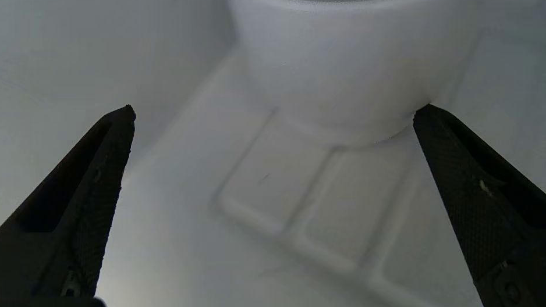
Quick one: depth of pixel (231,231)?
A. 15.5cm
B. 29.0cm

A

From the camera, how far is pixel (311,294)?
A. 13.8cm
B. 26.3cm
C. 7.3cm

A

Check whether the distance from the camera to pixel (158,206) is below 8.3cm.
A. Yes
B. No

B

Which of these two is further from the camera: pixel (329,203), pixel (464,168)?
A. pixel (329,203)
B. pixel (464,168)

A

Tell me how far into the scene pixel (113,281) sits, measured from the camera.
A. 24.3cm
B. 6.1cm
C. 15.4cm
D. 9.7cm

C

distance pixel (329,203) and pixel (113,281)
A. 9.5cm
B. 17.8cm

A

